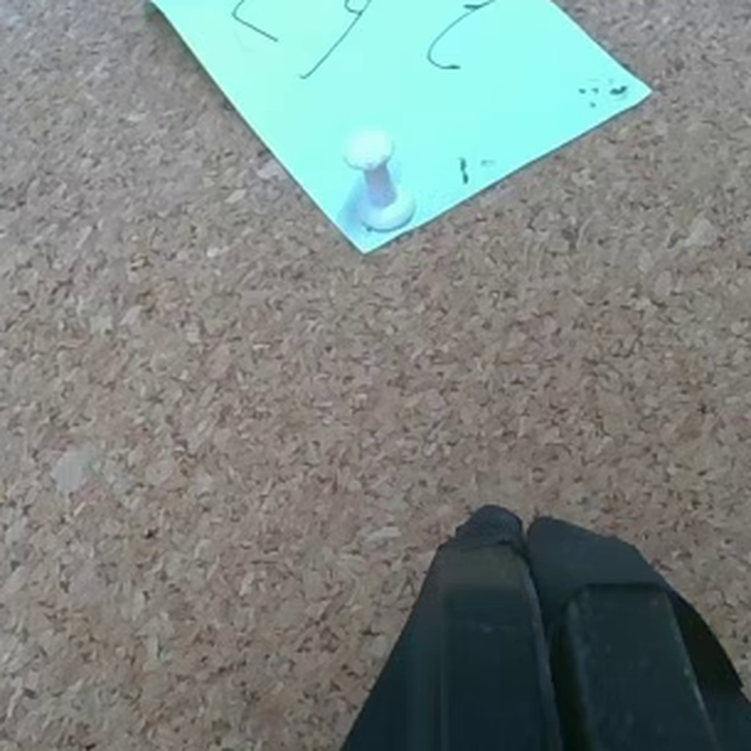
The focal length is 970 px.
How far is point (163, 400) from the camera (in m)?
0.121
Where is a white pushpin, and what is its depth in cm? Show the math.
Position in the image: (382, 200)
Edges: (370, 132), (391, 230)
Size in the image = √((391 - 370)² + (230 - 132)²) = 100 px
Physical size ≈ 1.4 cm
Distance from the camera = focal length × physical size / size in the image = 970 × 1.4 / 100 = 13.6 cm
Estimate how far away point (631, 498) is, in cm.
10.9
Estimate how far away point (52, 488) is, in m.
0.116
